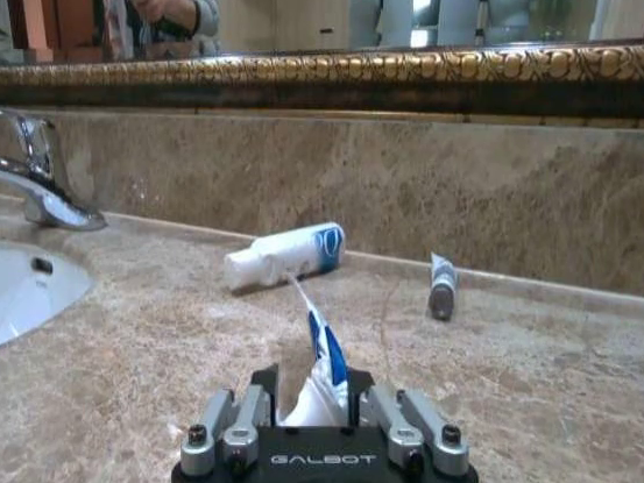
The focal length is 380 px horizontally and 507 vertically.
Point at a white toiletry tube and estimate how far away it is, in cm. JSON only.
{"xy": [306, 250], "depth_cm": 39.7}
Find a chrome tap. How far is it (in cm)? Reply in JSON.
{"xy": [40, 178], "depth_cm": 53.2}
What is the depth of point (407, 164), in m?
0.436
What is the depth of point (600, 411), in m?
0.236
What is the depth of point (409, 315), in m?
0.339
